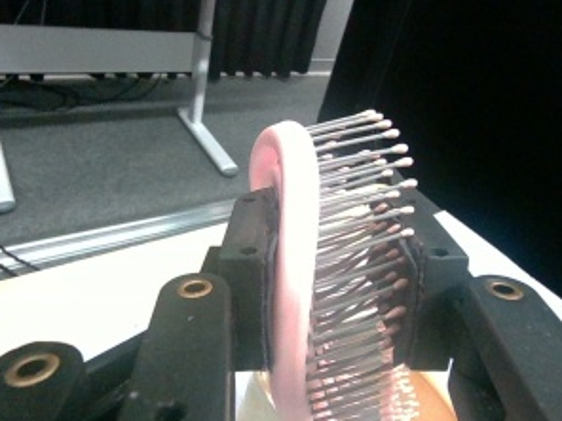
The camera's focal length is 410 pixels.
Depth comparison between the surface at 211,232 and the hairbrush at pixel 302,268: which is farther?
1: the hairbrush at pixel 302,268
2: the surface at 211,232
2

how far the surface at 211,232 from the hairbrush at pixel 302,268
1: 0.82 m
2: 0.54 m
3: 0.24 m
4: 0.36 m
4

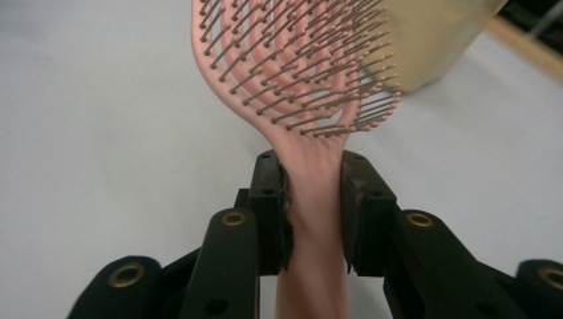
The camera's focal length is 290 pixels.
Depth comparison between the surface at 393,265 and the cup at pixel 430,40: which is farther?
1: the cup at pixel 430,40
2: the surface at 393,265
1

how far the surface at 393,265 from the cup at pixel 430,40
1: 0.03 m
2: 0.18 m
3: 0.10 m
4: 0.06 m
2

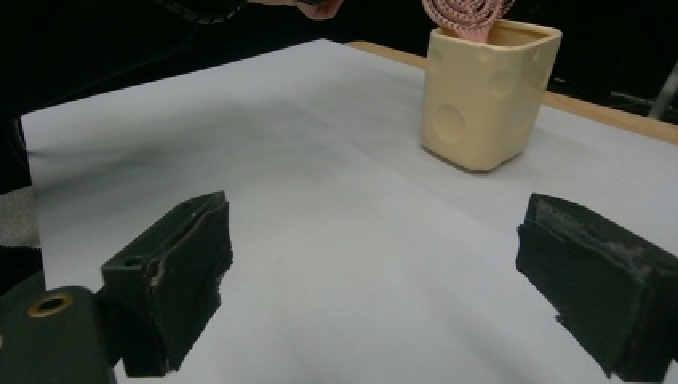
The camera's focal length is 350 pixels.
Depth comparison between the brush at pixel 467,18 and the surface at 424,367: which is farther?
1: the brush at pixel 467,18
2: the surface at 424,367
1

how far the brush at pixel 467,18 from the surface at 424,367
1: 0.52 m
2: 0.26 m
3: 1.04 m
2

